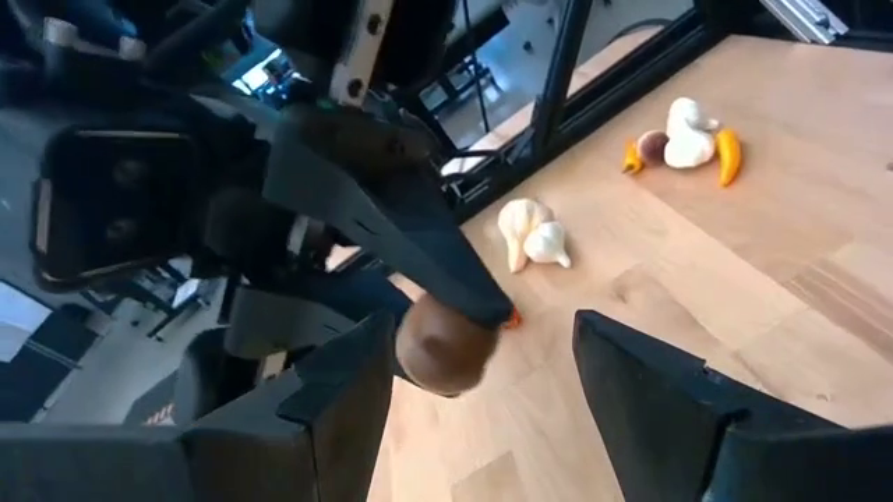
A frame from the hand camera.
I'd like to know the width of the white garlic-like bulb at [544, 244]. (Unit: cm) roughly 3.2 centimeters
Measure how far the orange pepper at [727, 138] and the white garlic-like bulb at [544, 244] are from each other. (Unit: cm) roughly 15.8 centimeters
